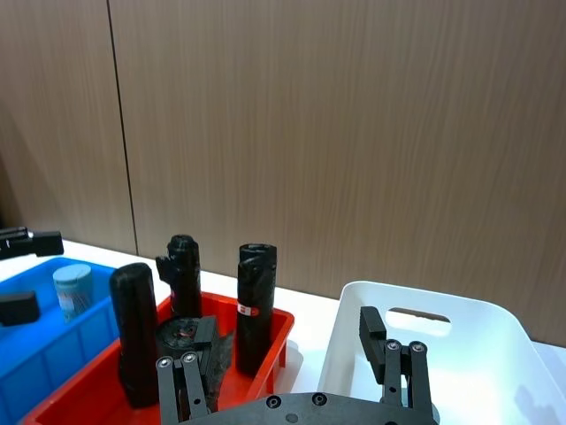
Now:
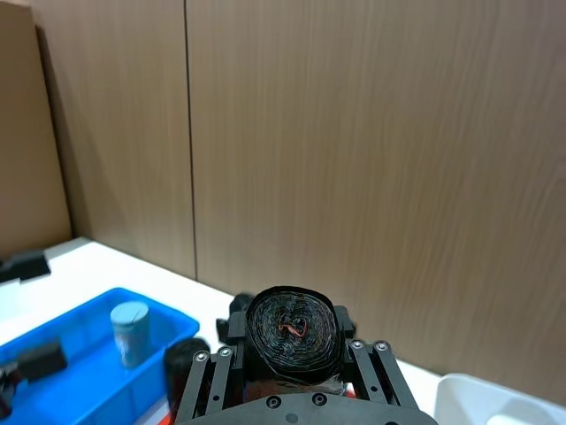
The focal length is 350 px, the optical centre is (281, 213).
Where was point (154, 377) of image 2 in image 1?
[101, 324]
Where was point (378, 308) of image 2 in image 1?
[303, 253]
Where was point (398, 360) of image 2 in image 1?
[324, 297]
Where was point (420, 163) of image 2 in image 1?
[324, 120]
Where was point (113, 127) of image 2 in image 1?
[40, 110]
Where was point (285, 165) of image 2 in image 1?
[212, 132]
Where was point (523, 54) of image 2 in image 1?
[390, 26]
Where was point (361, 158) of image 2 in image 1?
[276, 120]
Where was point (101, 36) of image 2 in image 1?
[19, 18]
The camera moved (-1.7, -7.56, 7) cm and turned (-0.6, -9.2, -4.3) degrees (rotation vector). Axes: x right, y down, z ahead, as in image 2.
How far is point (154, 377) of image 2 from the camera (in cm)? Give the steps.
In image 1: (101, 324)
Lens distortion: small
Corrected for the turn = (101, 324) rotated by (0.6, 9.2, 4.3) degrees = (161, 302)
Parallax in y = 302 - 377 = -75 px
Pixels from centre = 302 - 213 = 89 px
Depth = (focal length * move down - pixels from centre * move ahead) / parallax = (350 * (-7.56) - 89 * 7) / (-75) = (-2646 - 623) / (-75) = -3269 / (-75) = 43.6 cm
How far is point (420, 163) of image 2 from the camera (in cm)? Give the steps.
In image 1: (324, 120)
Lens distortion: small
Corrected for the turn = (324, 120) rotated by (0.6, 9.2, 4.3) degrees = (390, 118)
Parallax in y = 118 - 163 = -45 px
Pixels from centre = 118 - 213 = -95 px
Depth = (focal length * move down - pixels from centre * move ahead) / parallax = (350 * (-7.56) - (-95) * 7) / (-45) = (-2646 - (-665)) / (-45) = -1981 / (-45) = 44.0 cm
